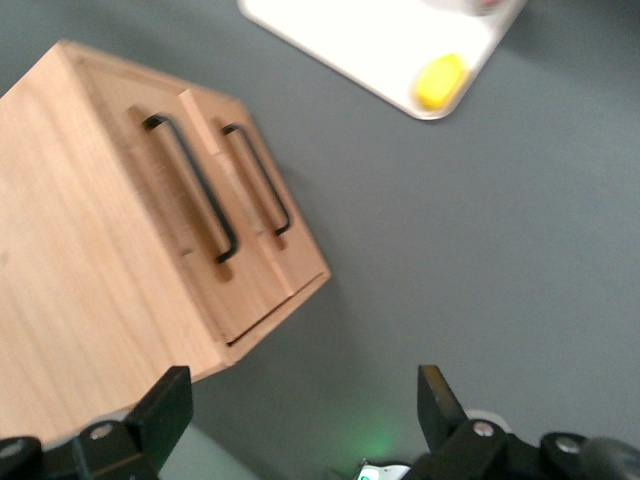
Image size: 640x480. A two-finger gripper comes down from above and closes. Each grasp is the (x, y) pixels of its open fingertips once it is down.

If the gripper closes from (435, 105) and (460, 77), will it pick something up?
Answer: No

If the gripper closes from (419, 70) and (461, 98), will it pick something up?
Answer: Yes

